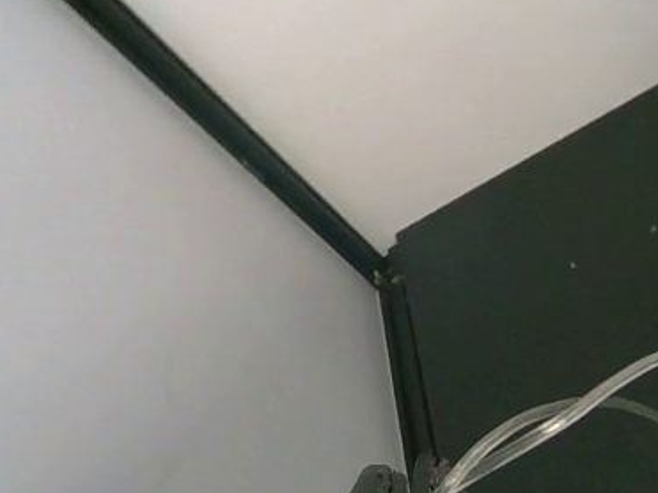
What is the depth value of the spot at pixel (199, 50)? It's about 71 cm away.
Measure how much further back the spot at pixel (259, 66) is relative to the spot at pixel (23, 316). Around 30 cm, I think.
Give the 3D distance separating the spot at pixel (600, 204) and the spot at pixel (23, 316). Around 55 cm, point to point.
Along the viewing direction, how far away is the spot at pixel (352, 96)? Estimated at 75 cm.
